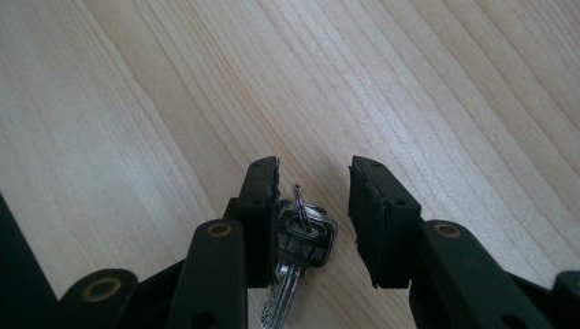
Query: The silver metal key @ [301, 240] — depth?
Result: 0.118 m
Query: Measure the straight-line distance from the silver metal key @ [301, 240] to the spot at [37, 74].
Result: 0.154 m
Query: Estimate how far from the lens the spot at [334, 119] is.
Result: 0.130 m
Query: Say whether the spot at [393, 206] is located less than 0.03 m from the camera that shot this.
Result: no
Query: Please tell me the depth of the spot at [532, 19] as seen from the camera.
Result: 0.122 m
